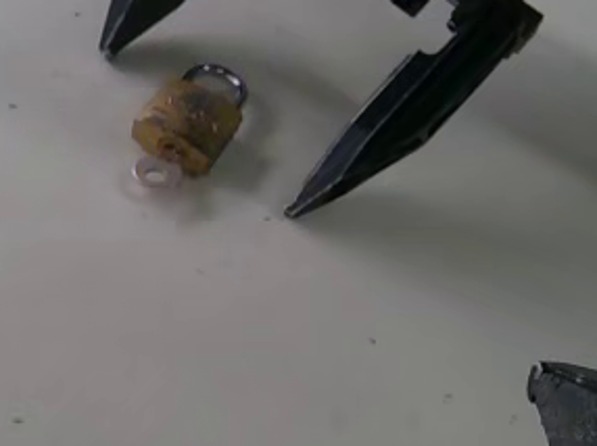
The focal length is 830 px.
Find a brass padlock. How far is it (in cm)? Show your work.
Pixel: (190, 117)
Edges: (152, 101), (222, 153)
Size in pixels = √((222 − 152)² + (153 − 101)²) = 87 px
True size ≈ 2.4 cm
Depth = focal length × true size ÷ size in pixels = 830 × 2.4 ÷ 87 = 22.9 cm
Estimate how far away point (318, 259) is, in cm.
21.3
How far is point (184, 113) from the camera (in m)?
0.224
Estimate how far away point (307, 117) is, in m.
0.246
